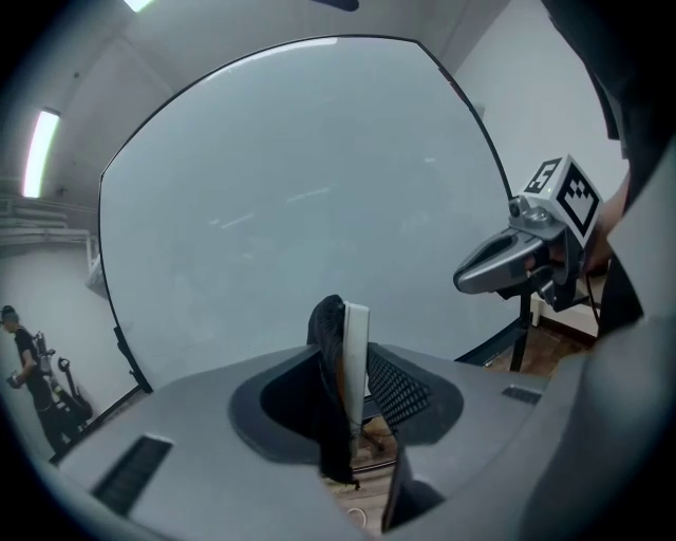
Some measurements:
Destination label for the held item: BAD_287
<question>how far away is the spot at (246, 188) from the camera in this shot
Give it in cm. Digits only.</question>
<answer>22.7</answer>
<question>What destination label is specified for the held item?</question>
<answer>The specified destination label is BAD_287.</answer>
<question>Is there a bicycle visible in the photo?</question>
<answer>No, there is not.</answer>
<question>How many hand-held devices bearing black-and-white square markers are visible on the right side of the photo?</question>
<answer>One</answer>
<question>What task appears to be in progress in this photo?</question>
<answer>Wiping a board clean</answer>
